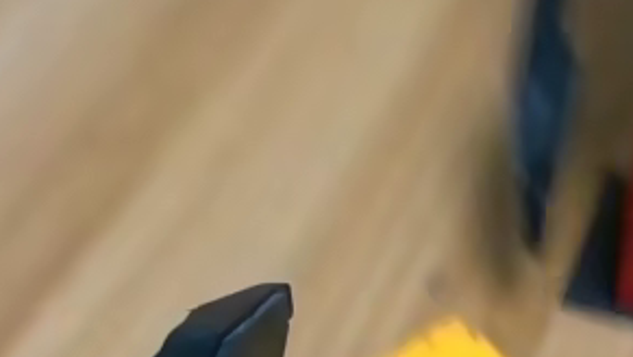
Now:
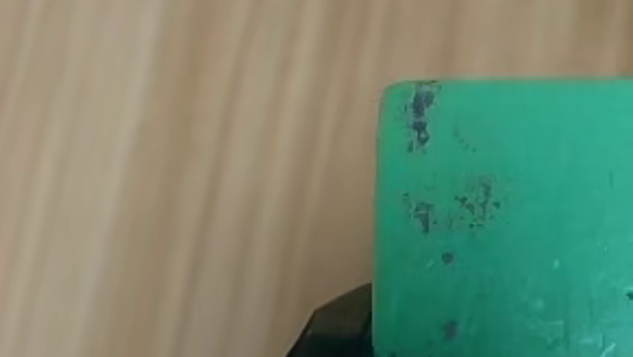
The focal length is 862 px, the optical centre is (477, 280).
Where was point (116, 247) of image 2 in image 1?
[361, 146]
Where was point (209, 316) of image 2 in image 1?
[421, 203]
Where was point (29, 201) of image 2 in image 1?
[304, 105]
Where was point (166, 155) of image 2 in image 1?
[412, 99]
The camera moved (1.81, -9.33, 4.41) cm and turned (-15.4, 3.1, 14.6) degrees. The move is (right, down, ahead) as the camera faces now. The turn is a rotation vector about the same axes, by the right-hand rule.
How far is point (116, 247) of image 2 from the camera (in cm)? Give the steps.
In image 1: (361, 146)
Lens distortion: small
Without the rotation = (361, 146) rotated by (15.4, -3.1, -14.6) degrees = (238, -64)
Parallax in y = -64 - 247 = -311 px
Pixels from centre = -64 - 280 = -344 px
Depth = (focal length * move down - pixels from centre * move ahead) / parallax = (862 * (-9.33) - (-344) * 4.41) / (-311) = (-8042.46 - (-1517.04)) / (-311) = -6525.42 / (-311) = 21.0 cm
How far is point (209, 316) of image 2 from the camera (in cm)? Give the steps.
In image 1: (421, 203)
Lens distortion: small
Without the rotation = (421, 203) rotated by (15.4, -3.1, -14.6) degrees = (320, -16)
Parallax in y = -16 - 316 = -332 px
Pixels from centre = -16 - 280 = -296 px
Depth = (focal length * move down - pixels from centre * move ahead) / parallax = (862 * (-9.33) - (-296) * 4.41) / (-332) = (-8042.46 - (-1305.36)) / (-332) = -6737.1 / (-332) = 20.3 cm
